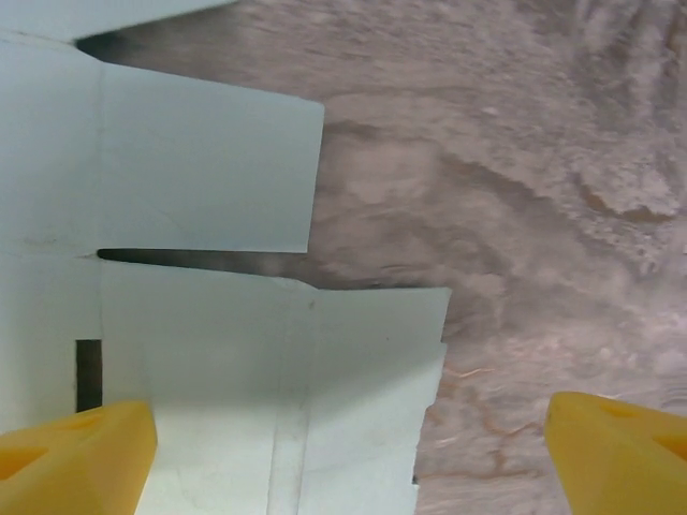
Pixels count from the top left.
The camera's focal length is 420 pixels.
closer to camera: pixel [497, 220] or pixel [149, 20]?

Pixel [149, 20]

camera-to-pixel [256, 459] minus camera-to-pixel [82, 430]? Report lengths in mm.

28 millimetres

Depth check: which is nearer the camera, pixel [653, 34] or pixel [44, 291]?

Pixel [44, 291]

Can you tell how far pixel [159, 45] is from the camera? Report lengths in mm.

87 millimetres

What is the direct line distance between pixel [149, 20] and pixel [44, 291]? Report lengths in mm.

59 millimetres

